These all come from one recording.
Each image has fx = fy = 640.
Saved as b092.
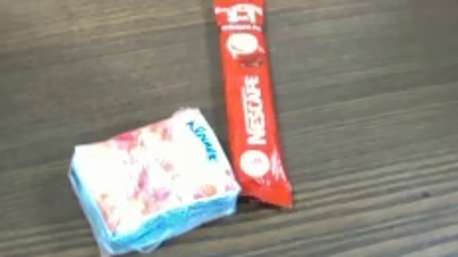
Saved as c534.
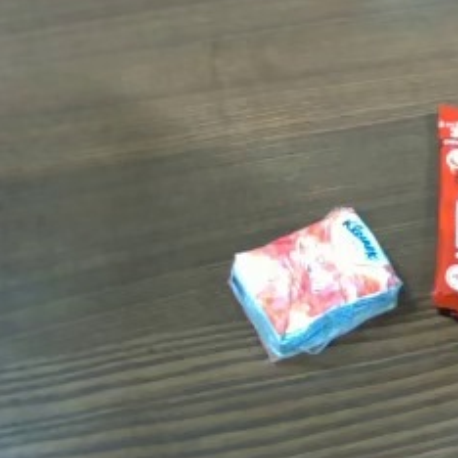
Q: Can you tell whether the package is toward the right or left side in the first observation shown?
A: left
